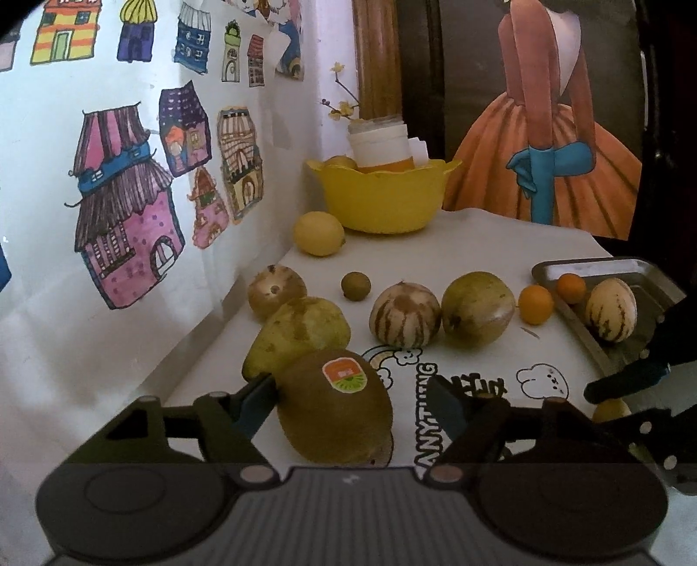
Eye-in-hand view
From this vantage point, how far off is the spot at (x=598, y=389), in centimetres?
Roughly 15.1 cm from the viewpoint.
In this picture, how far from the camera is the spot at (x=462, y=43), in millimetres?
Its depth is about 542 mm.
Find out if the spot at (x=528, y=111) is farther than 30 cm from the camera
Yes
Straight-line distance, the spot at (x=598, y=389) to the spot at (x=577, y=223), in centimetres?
Approximately 77.3 cm.
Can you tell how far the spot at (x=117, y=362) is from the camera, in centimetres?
13.8 cm or so.
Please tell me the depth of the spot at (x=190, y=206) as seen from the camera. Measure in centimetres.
The camera is 19.5 cm from the spot at (x=190, y=206).
